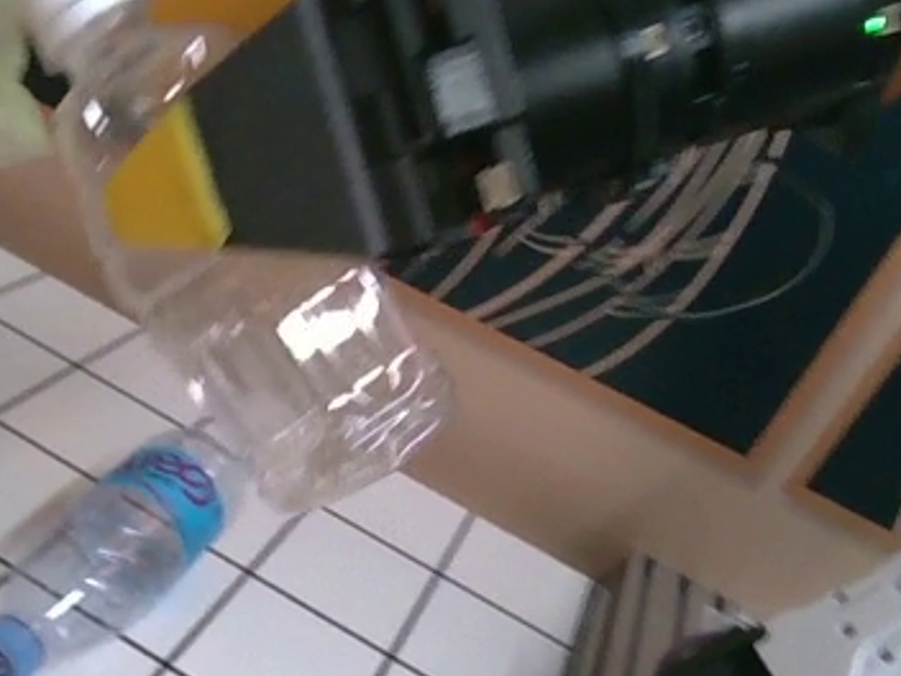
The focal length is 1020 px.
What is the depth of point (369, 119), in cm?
22.6
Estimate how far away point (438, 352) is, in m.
0.802
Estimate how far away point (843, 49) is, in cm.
24.5
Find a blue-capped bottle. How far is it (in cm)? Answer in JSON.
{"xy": [134, 533], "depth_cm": 52.3}
